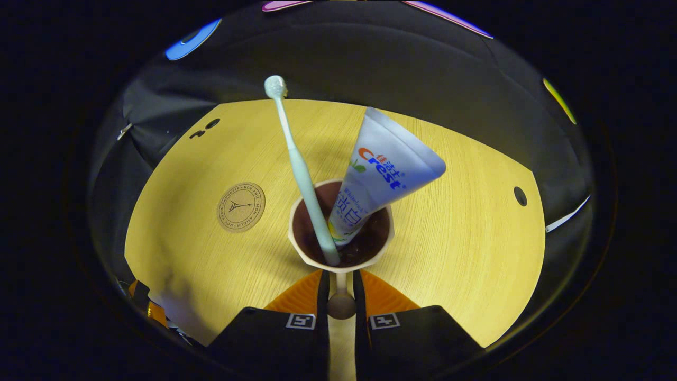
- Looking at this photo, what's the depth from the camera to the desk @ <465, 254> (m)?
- Roughly 0.178 metres from the viewpoint.
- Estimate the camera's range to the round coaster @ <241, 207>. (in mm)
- The depth is 232 millimetres.
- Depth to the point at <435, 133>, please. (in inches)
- Close to 11.5 inches.
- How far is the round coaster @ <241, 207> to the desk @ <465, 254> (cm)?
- I'd say 33.7 centimetres.
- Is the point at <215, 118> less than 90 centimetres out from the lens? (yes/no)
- yes
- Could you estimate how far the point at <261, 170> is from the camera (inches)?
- The depth is 10.5 inches.
